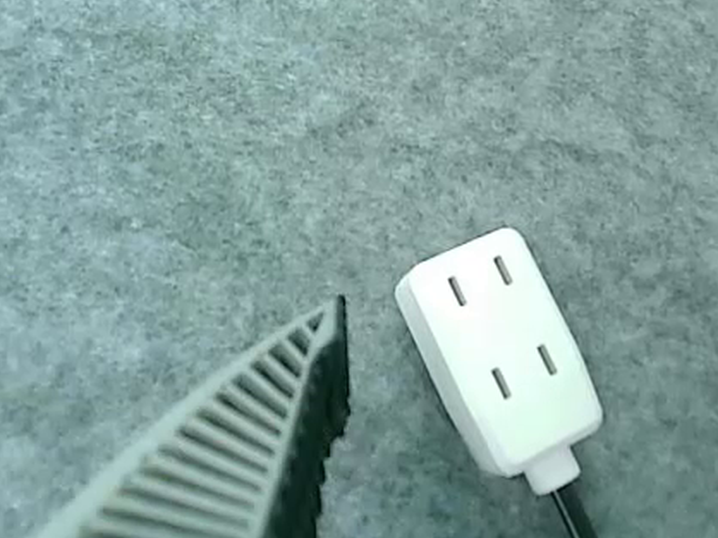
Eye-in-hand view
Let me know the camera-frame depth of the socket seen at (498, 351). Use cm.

14.0 cm

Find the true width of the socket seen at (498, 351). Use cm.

2.6 cm

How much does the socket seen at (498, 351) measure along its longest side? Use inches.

1.8 in

